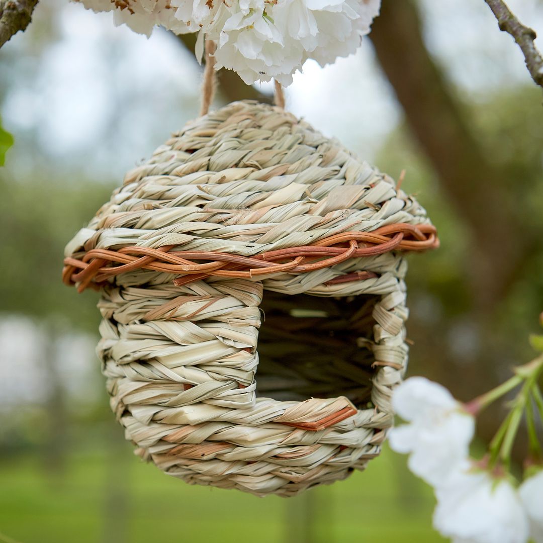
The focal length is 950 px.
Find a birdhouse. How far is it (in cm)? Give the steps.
Location: (253, 302)
Edges: (245, 101), (259, 495)
Apparent span = √((259 - 245)² + (495 - 101)²) = 394 px
Physical span ≈ 19.1 cm
Depth = focal length · physical span / apparent span = 950 · 19.1 / 394 = 46.1 cm
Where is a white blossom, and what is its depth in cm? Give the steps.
Location: (431, 430)
Edges: (414, 378), (446, 480)
Apparent span = √((446 - 414)² + (480 - 378)²) = 107 px
Physical span ≈ 3.6 cm
Depth = focal length · physical span / apparent span = 950 · 3.6 / 107 = 32.0 cm
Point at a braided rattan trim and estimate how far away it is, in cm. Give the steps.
Location: (244, 264)
Edges: (62, 275), (437, 242)
Apparent span = √((437 - 62)² + (275 - 242)²) = 376 px
Physical span ≈ 17.4 cm
Depth = focal length · physical span / apparent span = 950 · 17.4 / 376 = 44.0 cm
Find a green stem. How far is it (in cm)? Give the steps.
Location: (513, 427)
Edges: (503, 461), (525, 384)
Apparent span = √((525 - 503)² + (461 - 384)²) = 80 px
Physical span ≈ 2.6 cm
Depth = focal length · physical span / apparent span = 950 · 2.6 / 80 = 30.9 cm
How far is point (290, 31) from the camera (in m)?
0.431
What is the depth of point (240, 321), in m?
0.448
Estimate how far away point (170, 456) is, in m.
0.468
